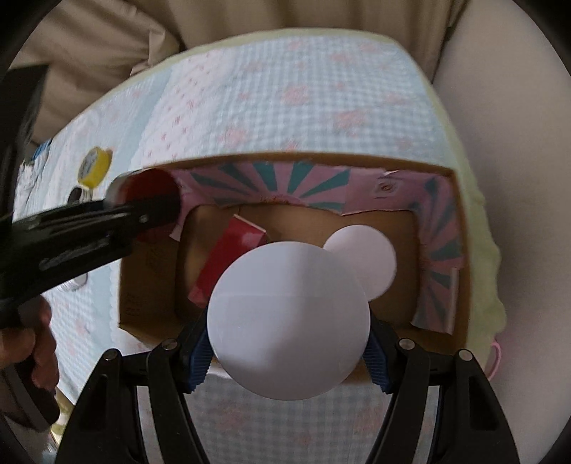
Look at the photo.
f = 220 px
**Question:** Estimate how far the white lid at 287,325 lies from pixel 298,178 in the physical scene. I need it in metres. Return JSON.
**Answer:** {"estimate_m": 0.142}

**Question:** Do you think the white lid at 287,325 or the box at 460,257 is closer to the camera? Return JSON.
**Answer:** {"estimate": "white lid"}

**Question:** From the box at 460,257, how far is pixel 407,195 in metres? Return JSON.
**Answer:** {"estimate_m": 0.085}

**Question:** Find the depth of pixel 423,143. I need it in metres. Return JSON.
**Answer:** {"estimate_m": 0.247}

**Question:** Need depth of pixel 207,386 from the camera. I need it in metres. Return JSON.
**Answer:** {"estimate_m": 0.222}

